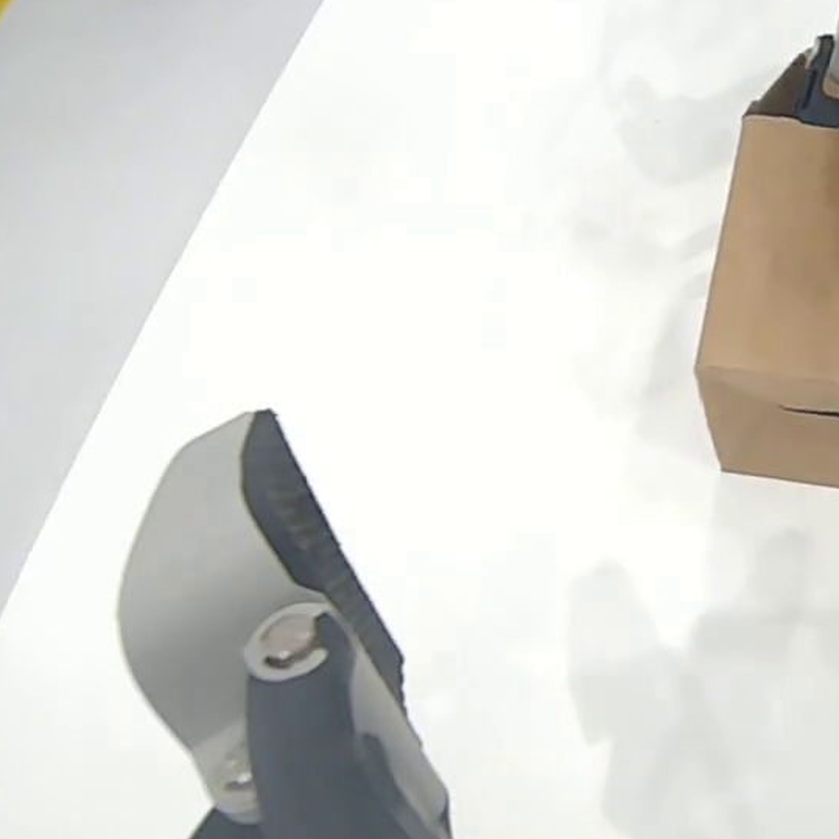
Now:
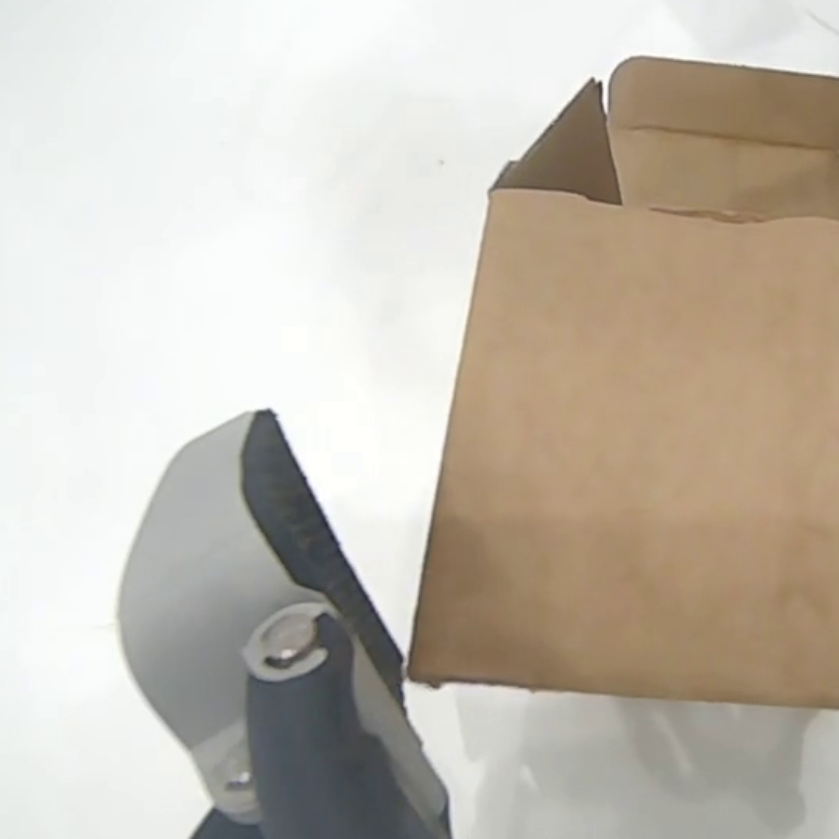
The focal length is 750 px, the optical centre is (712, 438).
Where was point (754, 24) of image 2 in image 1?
out of view
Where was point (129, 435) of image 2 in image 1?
[448, 309]
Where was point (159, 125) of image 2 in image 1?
[456, 102]
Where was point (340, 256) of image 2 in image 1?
[588, 194]
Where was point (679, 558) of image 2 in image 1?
out of view
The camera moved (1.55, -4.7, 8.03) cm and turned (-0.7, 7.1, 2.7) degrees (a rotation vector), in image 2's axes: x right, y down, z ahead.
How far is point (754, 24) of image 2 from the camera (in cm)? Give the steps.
In image 1: out of view, so can't triangulate
Estimated depth ≈ 24.8 cm
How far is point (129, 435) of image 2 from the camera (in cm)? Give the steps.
In image 1: (448, 309)
Lens distortion: too large to triangulate
Estimated depth ≈ 19.3 cm
